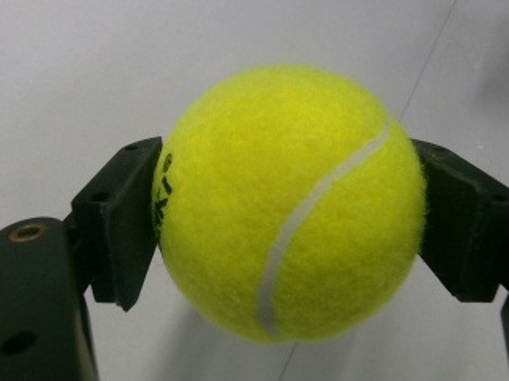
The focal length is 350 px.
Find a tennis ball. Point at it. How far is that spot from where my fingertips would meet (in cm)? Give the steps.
Where the fingertips would meet: pixel (273, 177), depth ≈ 10.8 cm
Tennis ball: pixel (288, 186), depth ≈ 5.4 cm
Ahead = object depth - fingertip depth = 5.4 - 10.8 = -5.4 cm
Right of the fingertips ≈ 0.0 cm
Down from the fingertips ≈ 0.4 cm
Total distance = √(ahead² + right² + down²) = √((-5.4)² + 0.0² + 0.4²) = 5.4 cm
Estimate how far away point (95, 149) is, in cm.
17.1
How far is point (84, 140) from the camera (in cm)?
17.2
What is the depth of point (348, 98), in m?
0.062
